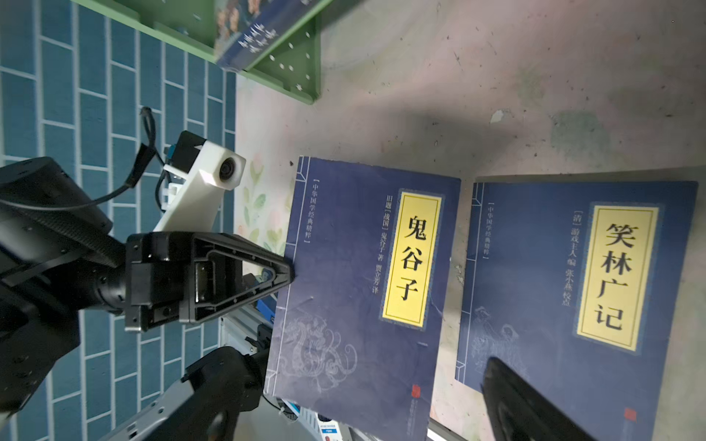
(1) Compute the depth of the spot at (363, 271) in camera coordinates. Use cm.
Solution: 18.6 centimeters
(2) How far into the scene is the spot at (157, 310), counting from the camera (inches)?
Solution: 6.3 inches
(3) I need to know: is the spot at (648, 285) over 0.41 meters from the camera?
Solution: No
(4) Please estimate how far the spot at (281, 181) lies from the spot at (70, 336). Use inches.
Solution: 13.0 inches
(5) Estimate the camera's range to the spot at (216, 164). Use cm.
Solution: 18.9 centimeters
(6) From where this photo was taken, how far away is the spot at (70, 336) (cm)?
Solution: 18.4 centimeters
